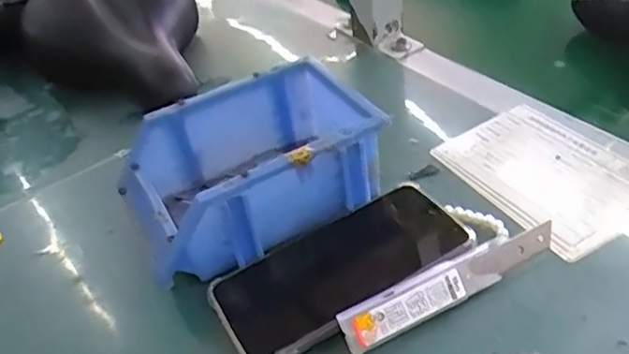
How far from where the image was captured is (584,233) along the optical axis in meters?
0.408

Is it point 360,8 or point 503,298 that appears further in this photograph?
point 360,8

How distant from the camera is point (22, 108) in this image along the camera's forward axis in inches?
26.22

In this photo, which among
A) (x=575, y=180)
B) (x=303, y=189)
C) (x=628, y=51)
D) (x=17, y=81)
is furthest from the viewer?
(x=17, y=81)

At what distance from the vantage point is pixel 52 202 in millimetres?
525

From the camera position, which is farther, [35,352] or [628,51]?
[628,51]

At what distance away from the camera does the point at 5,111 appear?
0.677 meters

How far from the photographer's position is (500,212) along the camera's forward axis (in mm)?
435

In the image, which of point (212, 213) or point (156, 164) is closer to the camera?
point (212, 213)

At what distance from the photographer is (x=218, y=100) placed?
0.470 metres

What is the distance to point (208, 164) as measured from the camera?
488 mm

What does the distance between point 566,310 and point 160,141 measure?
11.99 inches

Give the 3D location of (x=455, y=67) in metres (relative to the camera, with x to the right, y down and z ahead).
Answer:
(0.155, -0.120, 0.661)

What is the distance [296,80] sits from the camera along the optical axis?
0.495 meters

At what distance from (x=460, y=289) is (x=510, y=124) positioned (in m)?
0.196

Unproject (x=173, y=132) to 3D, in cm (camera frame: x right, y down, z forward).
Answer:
(-10.7, -3.4, 45.7)

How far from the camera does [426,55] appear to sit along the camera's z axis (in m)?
0.648

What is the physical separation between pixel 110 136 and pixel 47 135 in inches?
3.01

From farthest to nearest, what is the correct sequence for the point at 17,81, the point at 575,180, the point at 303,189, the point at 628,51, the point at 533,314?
the point at 17,81, the point at 628,51, the point at 575,180, the point at 303,189, the point at 533,314

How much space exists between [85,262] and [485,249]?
285 millimetres

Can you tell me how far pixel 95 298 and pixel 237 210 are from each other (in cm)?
12.8

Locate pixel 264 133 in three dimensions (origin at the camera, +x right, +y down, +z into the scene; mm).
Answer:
(-42, -37, 510)

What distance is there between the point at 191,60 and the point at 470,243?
0.520 m
